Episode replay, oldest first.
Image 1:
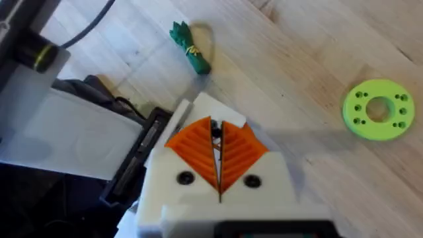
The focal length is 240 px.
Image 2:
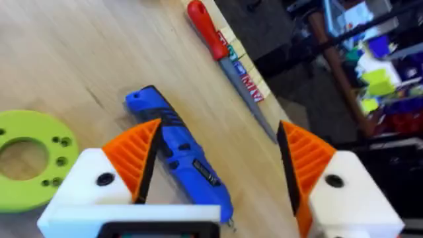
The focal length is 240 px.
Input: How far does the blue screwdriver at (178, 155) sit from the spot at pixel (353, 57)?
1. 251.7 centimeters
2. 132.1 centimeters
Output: 2
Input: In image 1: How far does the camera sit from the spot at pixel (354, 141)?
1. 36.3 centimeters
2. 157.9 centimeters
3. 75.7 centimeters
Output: 1
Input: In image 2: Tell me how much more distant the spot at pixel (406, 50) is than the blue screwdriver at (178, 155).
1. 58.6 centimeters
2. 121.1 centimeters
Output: 2
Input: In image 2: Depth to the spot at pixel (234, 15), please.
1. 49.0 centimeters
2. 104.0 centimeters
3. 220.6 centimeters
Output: 3
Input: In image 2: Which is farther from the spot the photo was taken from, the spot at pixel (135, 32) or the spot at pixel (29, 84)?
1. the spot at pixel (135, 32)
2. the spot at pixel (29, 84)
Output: 1
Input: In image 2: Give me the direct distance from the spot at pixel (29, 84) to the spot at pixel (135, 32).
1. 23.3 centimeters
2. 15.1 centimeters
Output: 2
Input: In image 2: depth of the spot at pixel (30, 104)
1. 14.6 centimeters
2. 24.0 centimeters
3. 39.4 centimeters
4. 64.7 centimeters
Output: 2
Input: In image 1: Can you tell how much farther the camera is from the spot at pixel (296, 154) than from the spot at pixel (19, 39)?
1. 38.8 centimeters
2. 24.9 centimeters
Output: 2
